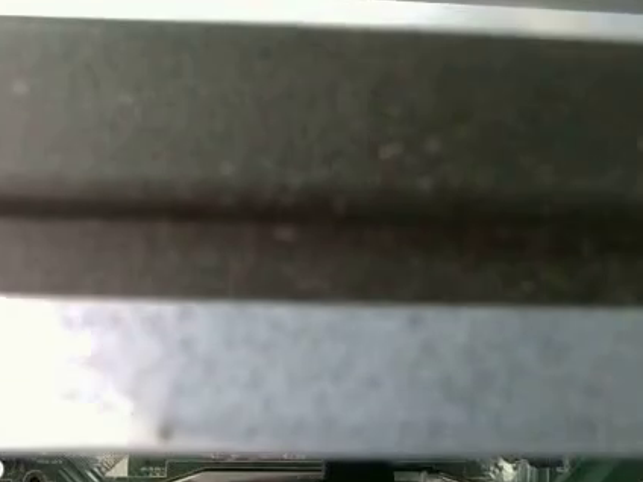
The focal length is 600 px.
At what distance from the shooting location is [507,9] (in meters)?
0.214

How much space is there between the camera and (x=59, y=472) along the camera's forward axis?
0.554ft

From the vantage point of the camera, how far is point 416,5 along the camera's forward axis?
21.2 centimetres

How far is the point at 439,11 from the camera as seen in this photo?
21.3 cm
